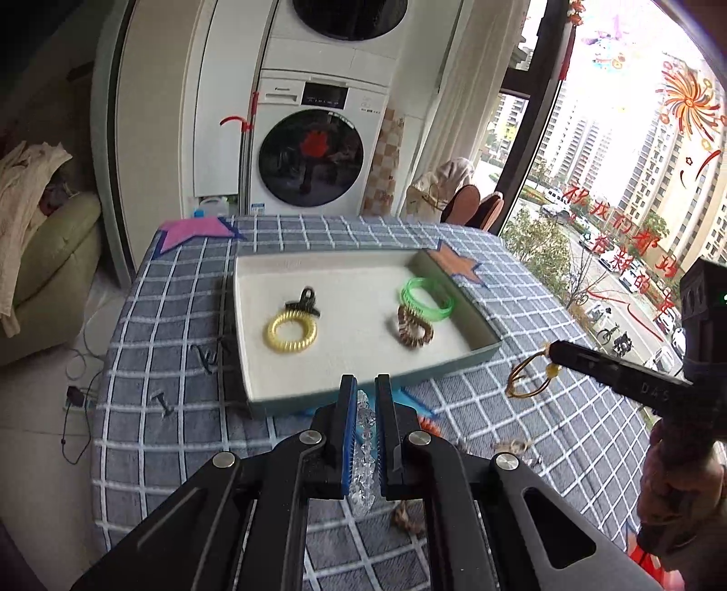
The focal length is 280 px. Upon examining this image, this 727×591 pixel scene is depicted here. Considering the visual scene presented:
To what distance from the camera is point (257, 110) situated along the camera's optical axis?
2.889 feet

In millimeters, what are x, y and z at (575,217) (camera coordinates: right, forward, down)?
(844, 857, -378)

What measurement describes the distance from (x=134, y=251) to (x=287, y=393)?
107.4cm

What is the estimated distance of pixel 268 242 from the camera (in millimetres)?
421

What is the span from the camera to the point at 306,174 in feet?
3.836

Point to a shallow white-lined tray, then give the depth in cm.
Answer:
(356, 326), 32.5 cm

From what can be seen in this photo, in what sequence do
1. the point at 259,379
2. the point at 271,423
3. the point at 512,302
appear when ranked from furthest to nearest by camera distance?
the point at 512,302 > the point at 259,379 > the point at 271,423

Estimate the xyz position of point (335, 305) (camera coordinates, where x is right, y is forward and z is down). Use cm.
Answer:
(-3.9, 34.2, -0.7)

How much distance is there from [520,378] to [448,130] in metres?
1.199

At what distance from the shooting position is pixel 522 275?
55.0 cm

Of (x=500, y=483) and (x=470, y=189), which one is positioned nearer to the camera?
(x=500, y=483)

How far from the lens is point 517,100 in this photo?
0.926m

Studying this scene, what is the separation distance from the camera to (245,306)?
1.014 ft

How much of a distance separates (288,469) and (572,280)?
1252 millimetres

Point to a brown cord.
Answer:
[406,518]

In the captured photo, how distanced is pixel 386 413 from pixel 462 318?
30.9 cm

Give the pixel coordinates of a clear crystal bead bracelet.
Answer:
[365,447]

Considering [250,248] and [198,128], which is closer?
[250,248]

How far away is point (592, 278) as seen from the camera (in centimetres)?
84.2

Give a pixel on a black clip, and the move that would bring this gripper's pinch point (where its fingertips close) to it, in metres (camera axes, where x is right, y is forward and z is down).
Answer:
(306, 304), offset (-0.067, 0.177, -0.042)

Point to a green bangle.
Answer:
(427, 298)

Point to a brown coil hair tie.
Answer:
[415, 328]

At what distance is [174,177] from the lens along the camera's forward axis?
28.50 inches
